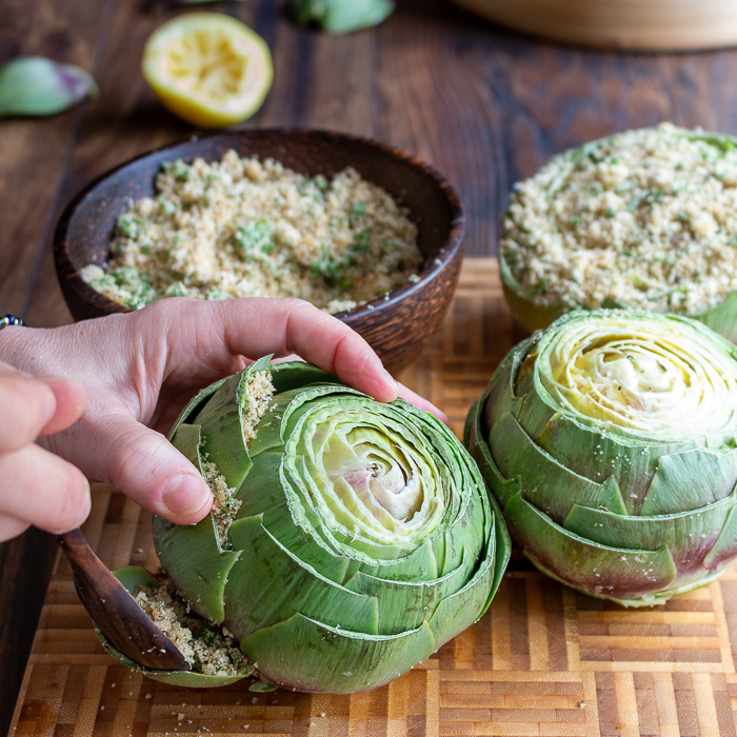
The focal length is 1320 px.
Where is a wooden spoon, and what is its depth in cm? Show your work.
Pixel: (118, 610)
Opposite edges: (58, 535), (167, 670)
Size in pixels = sqrt((167 - 58)^2 + (670 - 535)^2) = 174 px
Physical size ≈ 4.7 cm
Distance from the camera = focal length * physical size / size in pixels = 1320 * 4.7 / 174 = 35.7 cm
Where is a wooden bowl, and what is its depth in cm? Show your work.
Pixel: (310, 158)
Opposite edges: (70, 205), (458, 240)
Size in pixels = sqrt((458 - 70)^2 + (240 - 205)^2) = 390 px
Physical size ≈ 14.0 cm
Distance from the camera = focal length * physical size / size in pixels = 1320 * 14.0 / 390 = 47.4 cm
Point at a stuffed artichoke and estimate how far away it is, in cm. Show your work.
Pixel: (331, 530)
Opposite edges: (182, 416), (460, 631)
Size in pixels = sqrt((460 - 182)^2 + (631 - 416)^2) = 351 px
Physical size ≈ 9.7 cm
Distance from the camera = focal length * physical size / size in pixels = 1320 * 9.7 / 351 = 36.5 cm
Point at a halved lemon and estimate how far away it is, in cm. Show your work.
Pixel: (207, 68)
Opposite edges: (144, 48), (269, 87)
Size in pixels = sqrt((269 - 144)^2 + (87 - 48)^2) = 131 px
Physical size ≈ 6.2 cm
Distance from the camera = focal length * physical size / size in pixels = 1320 * 6.2 / 131 = 62.5 cm
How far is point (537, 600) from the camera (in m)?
0.414
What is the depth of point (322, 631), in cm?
35.5
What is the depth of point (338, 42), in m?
0.704
